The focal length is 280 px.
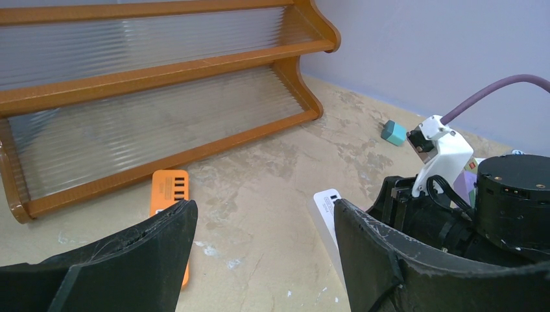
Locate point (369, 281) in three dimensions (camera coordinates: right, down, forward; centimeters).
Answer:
(3.0, 4.1, 9.2)

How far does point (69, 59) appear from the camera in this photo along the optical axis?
0.365m

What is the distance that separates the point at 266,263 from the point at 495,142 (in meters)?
0.717

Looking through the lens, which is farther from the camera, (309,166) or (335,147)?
(335,147)

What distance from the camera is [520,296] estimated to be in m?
0.039

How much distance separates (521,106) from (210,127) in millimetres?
725

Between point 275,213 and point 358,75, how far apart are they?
401mm

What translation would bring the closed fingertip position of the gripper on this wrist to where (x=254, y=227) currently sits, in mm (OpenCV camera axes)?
(-29, 78, 273)

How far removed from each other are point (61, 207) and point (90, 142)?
4.48 inches

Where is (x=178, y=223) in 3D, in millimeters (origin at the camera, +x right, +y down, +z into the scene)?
(-44, 28, 121)

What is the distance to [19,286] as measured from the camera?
4.8 cm

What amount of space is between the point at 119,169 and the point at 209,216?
15.0cm

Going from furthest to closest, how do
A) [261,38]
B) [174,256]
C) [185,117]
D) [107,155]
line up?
1. [261,38]
2. [185,117]
3. [107,155]
4. [174,256]

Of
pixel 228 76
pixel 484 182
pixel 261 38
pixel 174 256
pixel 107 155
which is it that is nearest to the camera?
pixel 174 256

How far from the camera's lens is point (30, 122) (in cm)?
40.8

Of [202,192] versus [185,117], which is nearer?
[202,192]

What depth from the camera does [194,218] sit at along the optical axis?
5.81 inches

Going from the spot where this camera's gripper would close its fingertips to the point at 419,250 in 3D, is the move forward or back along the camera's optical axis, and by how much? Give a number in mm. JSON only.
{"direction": "back", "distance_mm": 68}

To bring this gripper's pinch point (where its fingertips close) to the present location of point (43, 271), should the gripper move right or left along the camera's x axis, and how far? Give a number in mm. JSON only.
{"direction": "left", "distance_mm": 37}

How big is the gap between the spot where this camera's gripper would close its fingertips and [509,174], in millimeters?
176

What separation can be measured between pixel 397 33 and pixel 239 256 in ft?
1.705

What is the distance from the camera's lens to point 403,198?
27.7 cm

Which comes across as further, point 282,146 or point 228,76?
point 228,76

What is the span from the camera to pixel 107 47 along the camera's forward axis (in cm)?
38.6

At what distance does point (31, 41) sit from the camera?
13.18 inches

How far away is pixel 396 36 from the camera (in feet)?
1.869

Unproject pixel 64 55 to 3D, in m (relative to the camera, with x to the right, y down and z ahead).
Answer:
(-0.281, -0.134, 0.360)
